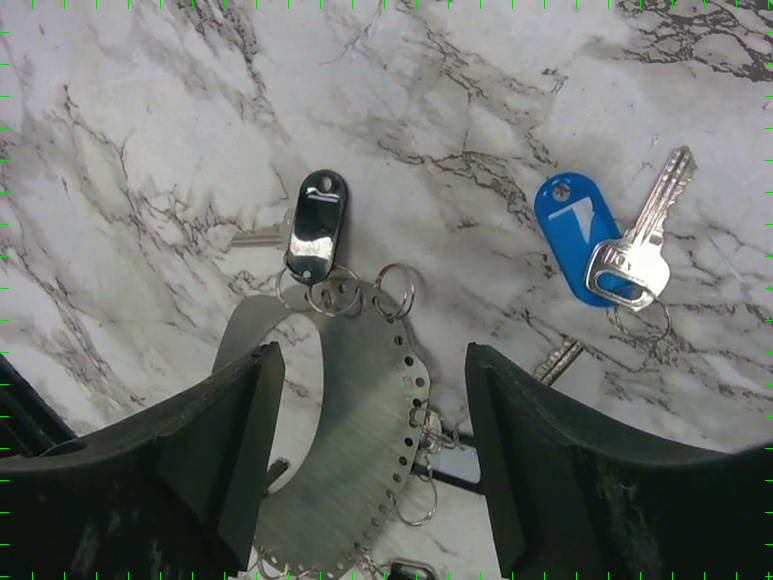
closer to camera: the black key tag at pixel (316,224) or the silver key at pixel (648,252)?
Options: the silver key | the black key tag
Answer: the silver key
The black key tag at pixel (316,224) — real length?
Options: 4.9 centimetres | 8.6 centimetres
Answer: 4.9 centimetres
